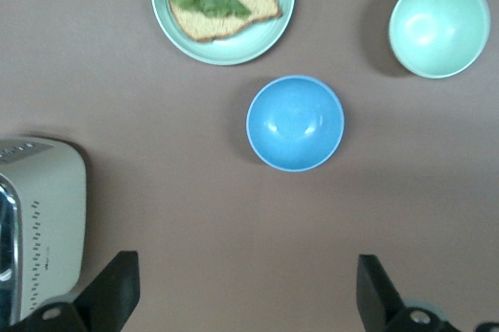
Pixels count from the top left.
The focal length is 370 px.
Operator: As the frame is displayed, does the toaster sit down or up from the blue bowl at (x=295, y=115)?
Robot: Down.
Operator: To get the blue bowl at (x=295, y=115) over to the toaster, would it have to go right or left in the image?
Robot: Left.
Operator: Does the gripper overshoot the blue bowl at (x=295, y=115) with its fingertips when it advances 0.7 m in its pointing direction? (Y/N)
Robot: Y.
